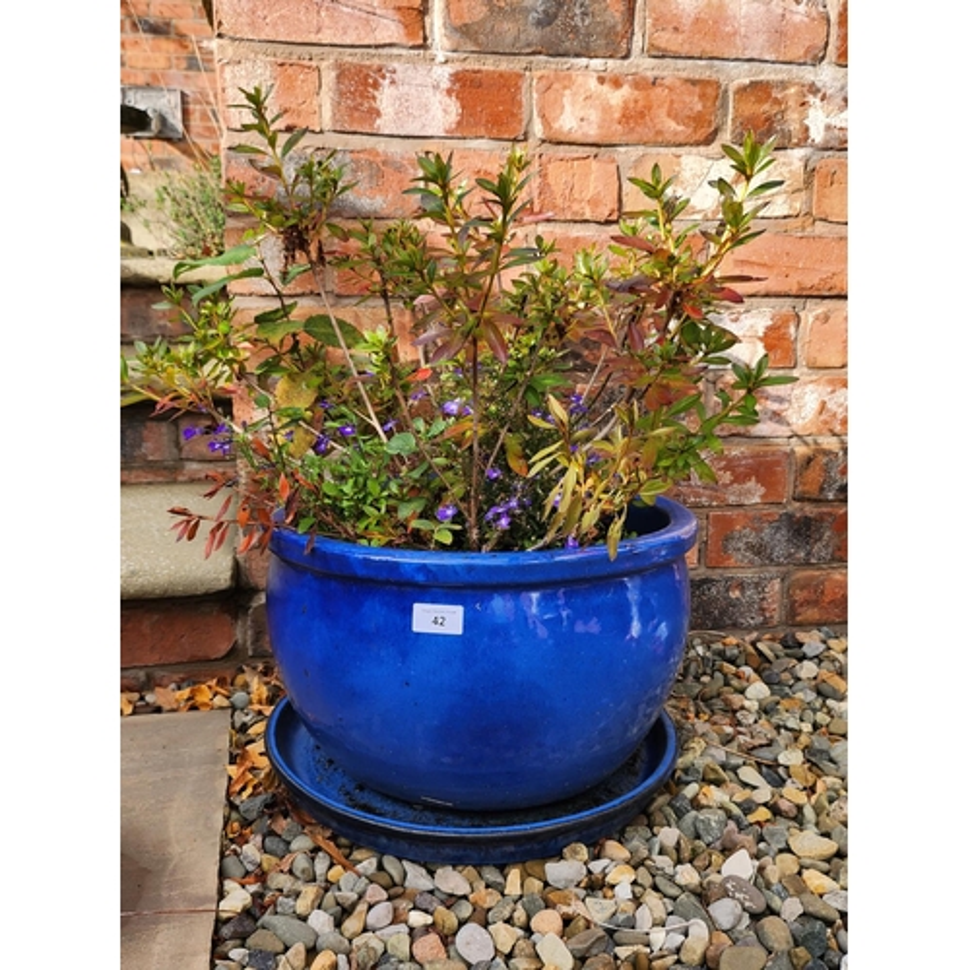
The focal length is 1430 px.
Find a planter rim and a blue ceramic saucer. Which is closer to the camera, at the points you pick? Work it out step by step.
Planter rim: at (491, 561), depth ≈ 134.9 cm
Blue ceramic saucer: at (449, 823), depth ≈ 149.3 cm
Depths: 134.9 < 149.3
Closer: planter rim
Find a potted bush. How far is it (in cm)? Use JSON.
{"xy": [466, 472], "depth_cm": 148.0}
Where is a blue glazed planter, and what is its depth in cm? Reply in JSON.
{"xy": [480, 658], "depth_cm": 136.3}
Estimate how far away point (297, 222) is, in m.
1.514
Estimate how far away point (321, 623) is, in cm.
142.7
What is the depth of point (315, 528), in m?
1.465
